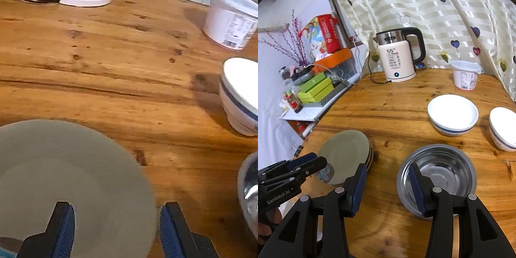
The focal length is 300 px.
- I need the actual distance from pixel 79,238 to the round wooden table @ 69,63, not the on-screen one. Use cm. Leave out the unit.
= 23.3
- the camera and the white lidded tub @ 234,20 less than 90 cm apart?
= yes
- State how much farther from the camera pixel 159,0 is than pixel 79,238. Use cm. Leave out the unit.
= 42.9
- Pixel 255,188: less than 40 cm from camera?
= yes
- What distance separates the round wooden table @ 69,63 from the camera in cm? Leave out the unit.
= 35.6
